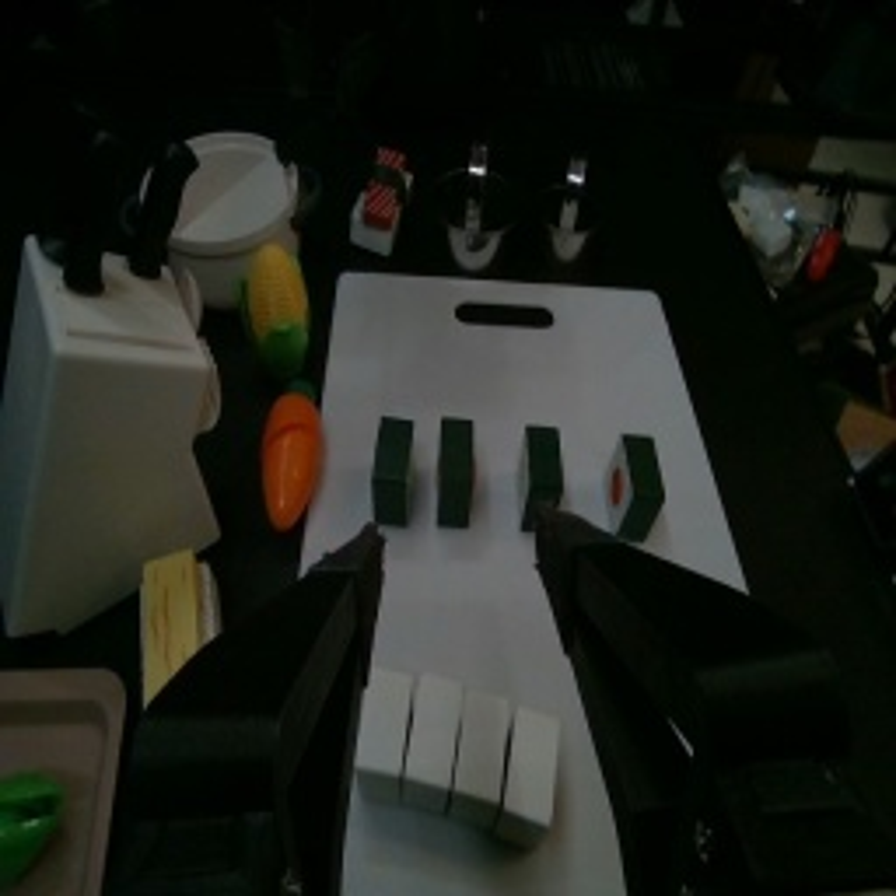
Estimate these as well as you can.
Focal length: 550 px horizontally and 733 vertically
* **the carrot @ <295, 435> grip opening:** 3.4 centimeters
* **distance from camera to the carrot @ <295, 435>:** 34.1 centimeters
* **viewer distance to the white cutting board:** 32.9 centimeters
